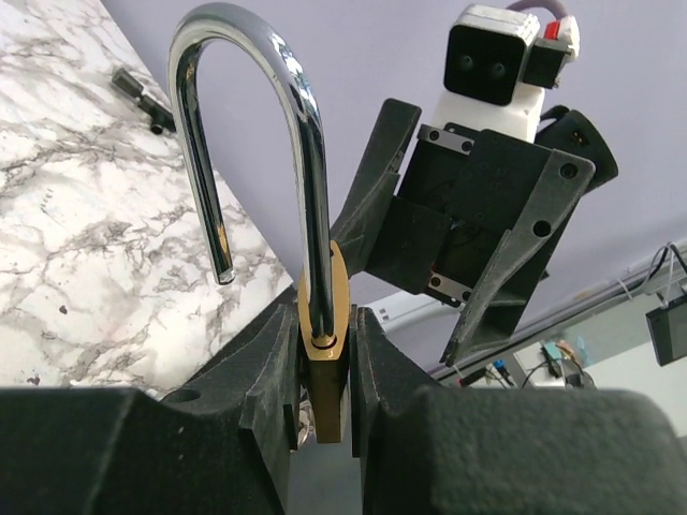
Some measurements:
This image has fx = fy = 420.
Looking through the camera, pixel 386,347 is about 10.1 cm away.
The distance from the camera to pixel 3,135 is 46.3 cm.
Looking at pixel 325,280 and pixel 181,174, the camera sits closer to pixel 325,280.
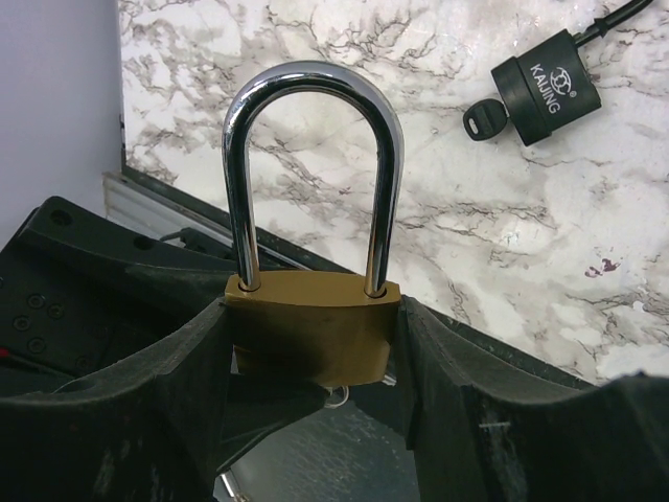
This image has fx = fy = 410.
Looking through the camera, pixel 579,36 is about 24.4 cm away.
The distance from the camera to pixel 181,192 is 53.5 cm.
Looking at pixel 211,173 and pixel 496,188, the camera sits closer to pixel 496,188.
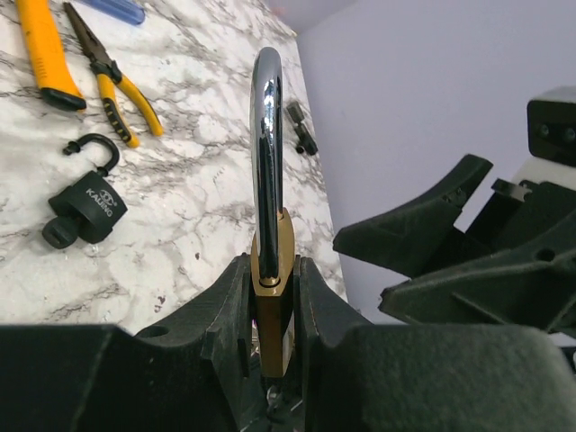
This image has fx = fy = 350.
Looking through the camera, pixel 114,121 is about 38.7 cm away.
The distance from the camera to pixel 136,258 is 38.4 cm.
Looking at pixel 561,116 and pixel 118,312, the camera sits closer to pixel 561,116.
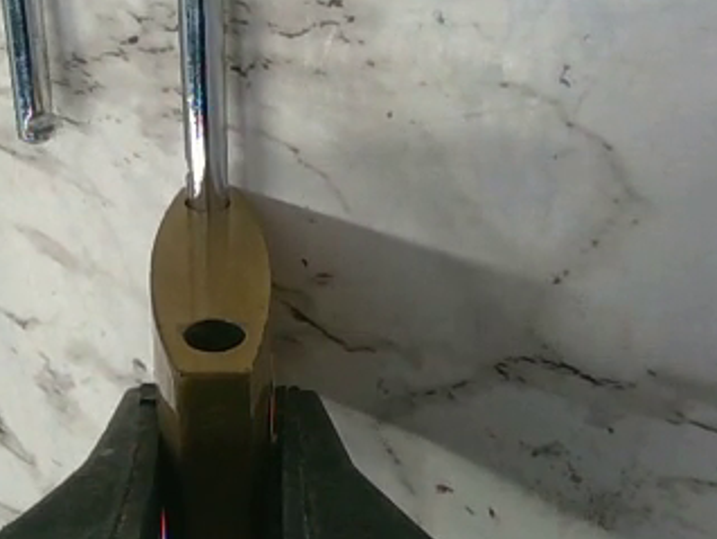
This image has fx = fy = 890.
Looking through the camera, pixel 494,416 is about 13.9 cm away.
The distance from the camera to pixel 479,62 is 11.5 cm.
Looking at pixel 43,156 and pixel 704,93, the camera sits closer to pixel 704,93.
